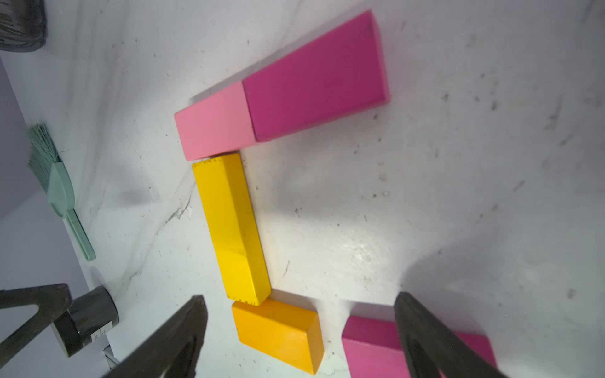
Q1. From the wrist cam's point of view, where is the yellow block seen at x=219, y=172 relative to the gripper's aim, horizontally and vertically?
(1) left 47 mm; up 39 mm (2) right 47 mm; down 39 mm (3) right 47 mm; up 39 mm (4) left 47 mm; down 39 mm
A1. 1

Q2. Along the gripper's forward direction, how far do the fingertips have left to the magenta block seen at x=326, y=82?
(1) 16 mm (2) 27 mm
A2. 2

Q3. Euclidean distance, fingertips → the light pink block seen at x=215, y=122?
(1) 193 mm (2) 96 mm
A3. 2

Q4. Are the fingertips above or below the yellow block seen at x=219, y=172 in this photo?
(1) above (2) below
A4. 2

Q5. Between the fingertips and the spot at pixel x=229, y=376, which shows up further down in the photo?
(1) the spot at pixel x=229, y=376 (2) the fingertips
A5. 1

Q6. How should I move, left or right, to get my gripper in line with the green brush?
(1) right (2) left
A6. 2

